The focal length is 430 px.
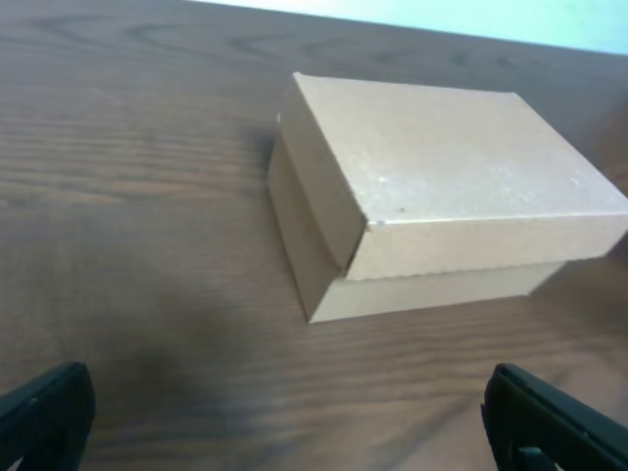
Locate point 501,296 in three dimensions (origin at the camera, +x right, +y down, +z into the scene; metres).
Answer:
(0.144, 0.047, 0.336)

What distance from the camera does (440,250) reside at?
9.22 inches

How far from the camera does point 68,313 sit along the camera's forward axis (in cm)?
23.8

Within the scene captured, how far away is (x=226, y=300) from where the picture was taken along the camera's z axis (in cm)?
27.4

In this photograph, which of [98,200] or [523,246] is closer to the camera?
[523,246]

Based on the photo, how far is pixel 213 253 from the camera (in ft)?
0.966

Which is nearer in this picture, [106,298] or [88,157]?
[106,298]

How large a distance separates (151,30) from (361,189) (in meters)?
0.382

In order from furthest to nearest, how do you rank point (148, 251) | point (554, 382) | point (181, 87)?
point (181, 87)
point (554, 382)
point (148, 251)

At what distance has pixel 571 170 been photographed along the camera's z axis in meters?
0.288

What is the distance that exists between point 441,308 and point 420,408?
8.2 centimetres

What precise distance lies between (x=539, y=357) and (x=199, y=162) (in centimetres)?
30.0

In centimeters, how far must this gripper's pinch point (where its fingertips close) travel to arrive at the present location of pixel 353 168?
15.1

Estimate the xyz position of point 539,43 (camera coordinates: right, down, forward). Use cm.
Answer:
(39.7, -33.9, 77.3)

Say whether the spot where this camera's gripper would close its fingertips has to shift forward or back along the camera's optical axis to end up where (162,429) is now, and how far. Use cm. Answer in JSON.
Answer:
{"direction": "forward", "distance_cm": 12.0}

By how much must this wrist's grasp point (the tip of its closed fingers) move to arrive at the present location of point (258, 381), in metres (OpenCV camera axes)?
(-0.025, 0.051, 0.151)

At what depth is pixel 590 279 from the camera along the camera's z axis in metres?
0.391

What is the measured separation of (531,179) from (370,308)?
127 millimetres

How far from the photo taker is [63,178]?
11.76 inches

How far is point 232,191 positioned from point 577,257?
0.250 m

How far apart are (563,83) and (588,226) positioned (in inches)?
20.70

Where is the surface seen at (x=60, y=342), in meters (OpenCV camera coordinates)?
(-0.141, 0.060, 0.227)

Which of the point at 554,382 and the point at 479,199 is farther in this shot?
the point at 554,382

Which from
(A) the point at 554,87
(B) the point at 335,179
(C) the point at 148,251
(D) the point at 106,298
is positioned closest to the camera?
(B) the point at 335,179

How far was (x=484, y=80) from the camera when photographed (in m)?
0.611

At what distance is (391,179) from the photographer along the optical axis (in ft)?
0.749

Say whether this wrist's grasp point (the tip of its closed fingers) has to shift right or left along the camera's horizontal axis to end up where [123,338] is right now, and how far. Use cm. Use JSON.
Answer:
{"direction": "left", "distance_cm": 10.3}
